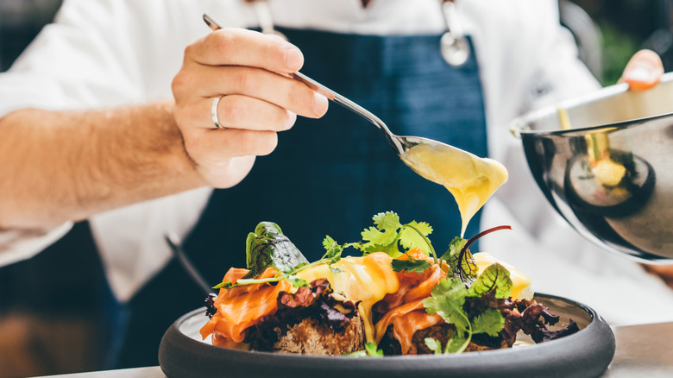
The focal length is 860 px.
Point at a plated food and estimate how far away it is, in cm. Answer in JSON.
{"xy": [374, 297], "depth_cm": 47.3}
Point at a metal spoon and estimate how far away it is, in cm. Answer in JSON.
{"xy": [393, 138], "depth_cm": 56.5}
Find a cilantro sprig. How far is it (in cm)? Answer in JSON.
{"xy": [456, 311], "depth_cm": 43.8}
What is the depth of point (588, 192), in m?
0.530
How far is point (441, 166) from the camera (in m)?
0.551
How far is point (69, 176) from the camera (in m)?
0.735
